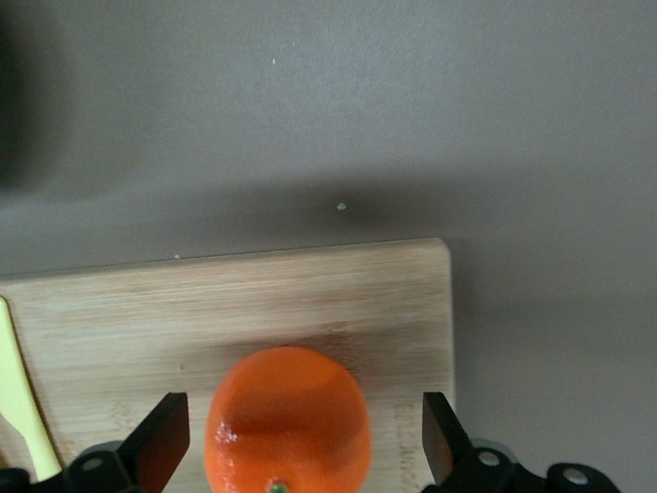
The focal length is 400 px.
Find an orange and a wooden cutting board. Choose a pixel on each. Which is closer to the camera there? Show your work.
Orange: pixel (288, 428), depth: about 15.0 cm
Wooden cutting board: pixel (115, 338), depth: about 20.2 cm
Compare the depths: 15.0 < 20.2
Answer: orange
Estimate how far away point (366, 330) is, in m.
0.197
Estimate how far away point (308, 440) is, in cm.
14.9
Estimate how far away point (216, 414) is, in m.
0.160
